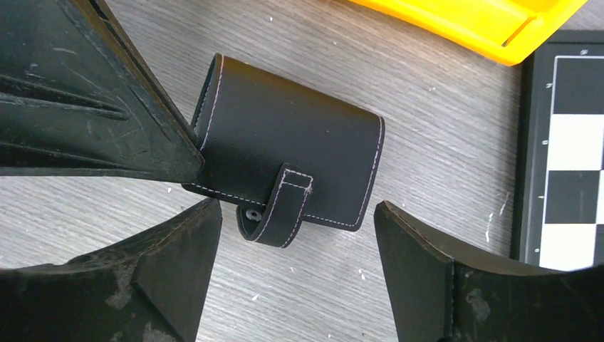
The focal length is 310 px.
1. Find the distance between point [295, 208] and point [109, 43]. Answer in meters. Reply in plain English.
Going straight from point [295, 208] to point [109, 43] covers 0.099 meters.
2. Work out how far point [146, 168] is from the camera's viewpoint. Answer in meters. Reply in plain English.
Seen from the camera, point [146, 168] lies at a depth of 0.117 meters.
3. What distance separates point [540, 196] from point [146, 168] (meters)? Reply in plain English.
The 3D distance between point [540, 196] and point [146, 168] comes to 0.229 meters.
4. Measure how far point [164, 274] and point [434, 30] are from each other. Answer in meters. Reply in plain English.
distance from point [164, 274] to point [434, 30] is roughly 0.185 meters
